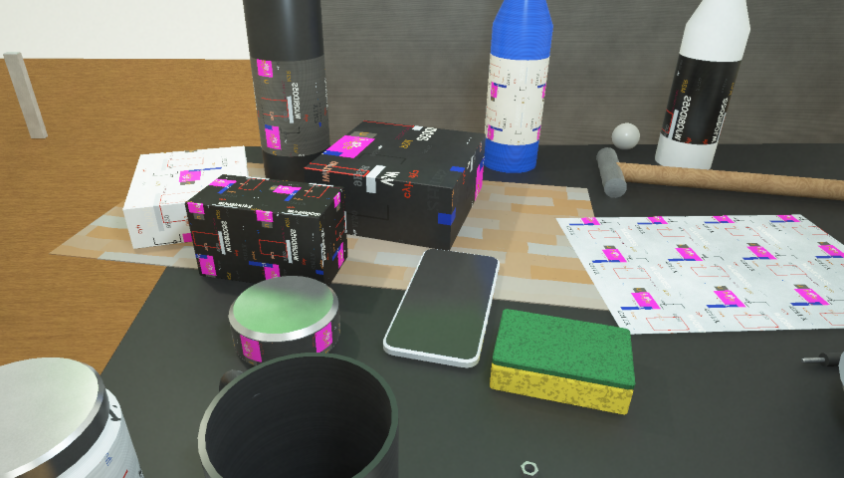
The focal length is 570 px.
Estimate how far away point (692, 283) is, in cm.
54.1
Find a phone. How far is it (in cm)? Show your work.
Pixel: (444, 309)
Endpoints: (403, 297), (488, 316)
Size in pixels = sqrt((488 - 403)^2 + (316 - 297)^2) = 87 px
Physical size ≈ 7.6 cm
Depth = focal length * physical size / size in pixels = 570 * 7.6 / 87 = 49.8 cm
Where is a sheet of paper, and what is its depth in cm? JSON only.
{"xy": [713, 272], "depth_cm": 55.9}
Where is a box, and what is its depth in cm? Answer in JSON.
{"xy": [171, 188], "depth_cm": 59.8}
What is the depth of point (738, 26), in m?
0.696
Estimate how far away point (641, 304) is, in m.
0.510
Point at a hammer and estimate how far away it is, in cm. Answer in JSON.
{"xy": [711, 179], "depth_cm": 72.0}
